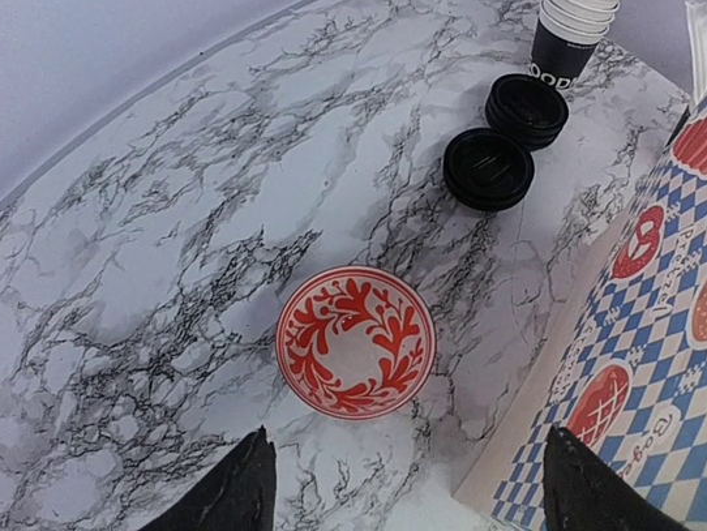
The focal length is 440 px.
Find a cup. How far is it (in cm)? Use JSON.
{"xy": [562, 48], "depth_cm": 46.1}
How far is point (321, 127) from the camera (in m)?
0.475
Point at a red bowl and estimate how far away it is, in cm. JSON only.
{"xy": [354, 338], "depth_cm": 34.7}
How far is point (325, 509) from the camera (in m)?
0.288
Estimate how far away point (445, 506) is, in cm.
29.5
